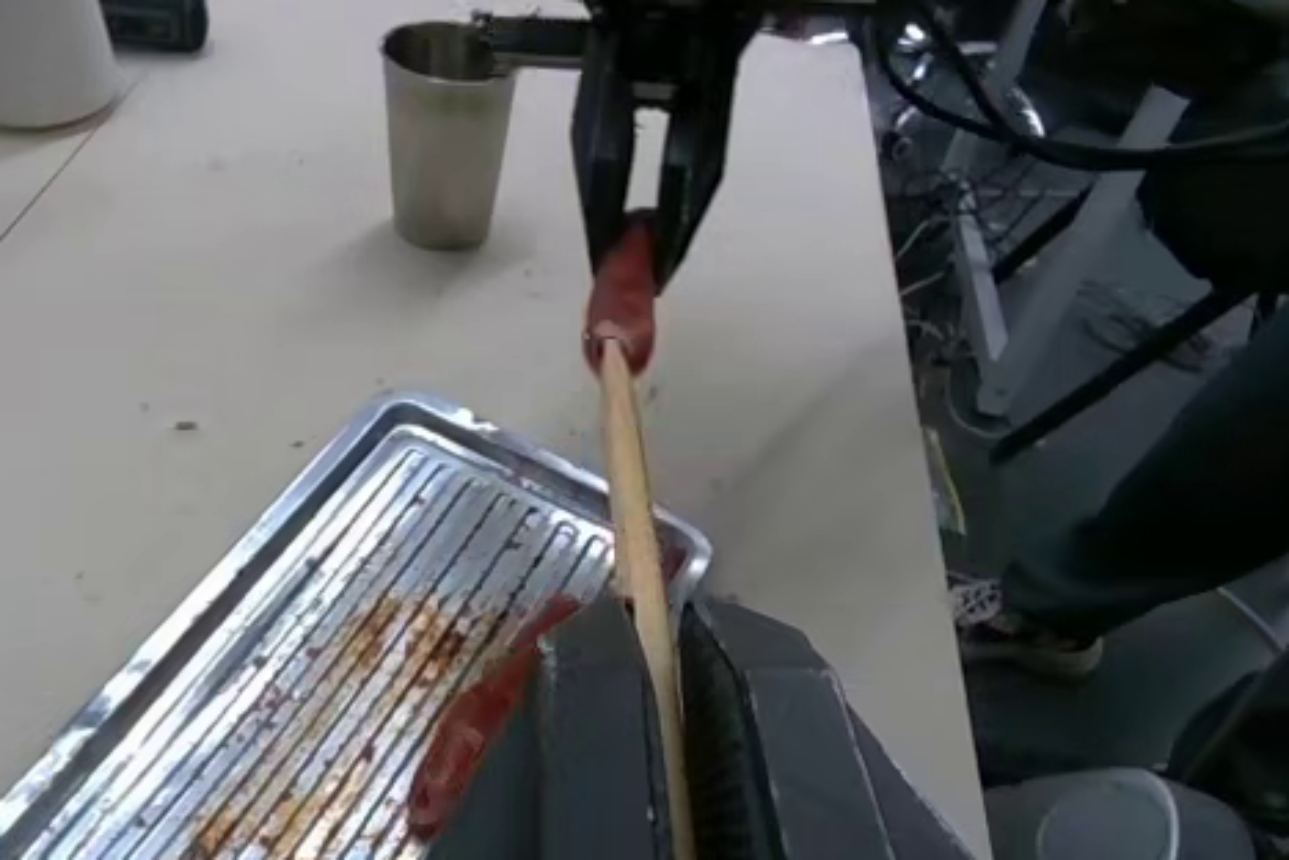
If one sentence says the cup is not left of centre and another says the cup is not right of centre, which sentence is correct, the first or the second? the second
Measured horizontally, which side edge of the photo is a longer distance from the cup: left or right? right
